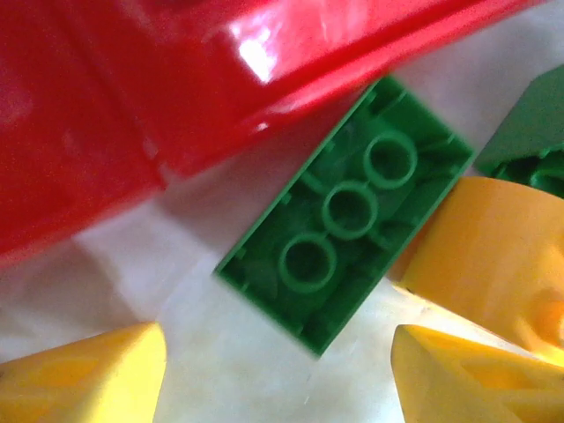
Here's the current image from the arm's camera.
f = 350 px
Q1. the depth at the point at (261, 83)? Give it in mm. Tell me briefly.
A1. Depth: 66 millimetres.

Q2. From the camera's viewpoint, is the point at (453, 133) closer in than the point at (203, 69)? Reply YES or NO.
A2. NO.

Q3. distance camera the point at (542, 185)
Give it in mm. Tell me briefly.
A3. It's about 96 millimetres away.

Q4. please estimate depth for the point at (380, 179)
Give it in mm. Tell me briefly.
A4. 86 millimetres from the camera.

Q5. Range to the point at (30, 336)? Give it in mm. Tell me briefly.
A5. Depth: 93 millimetres.

